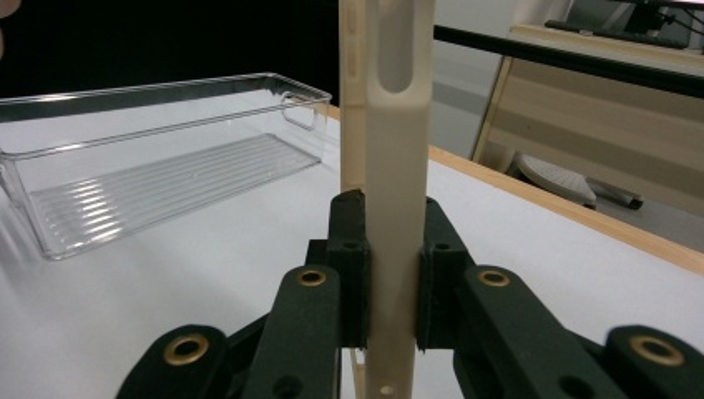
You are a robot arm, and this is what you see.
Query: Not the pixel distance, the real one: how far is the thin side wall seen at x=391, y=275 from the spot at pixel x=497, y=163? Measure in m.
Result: 1.833
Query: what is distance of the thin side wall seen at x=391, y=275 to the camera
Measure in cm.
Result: 7.8
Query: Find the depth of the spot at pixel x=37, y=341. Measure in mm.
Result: 184
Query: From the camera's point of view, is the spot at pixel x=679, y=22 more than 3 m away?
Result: No
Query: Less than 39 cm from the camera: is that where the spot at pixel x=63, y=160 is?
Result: Yes
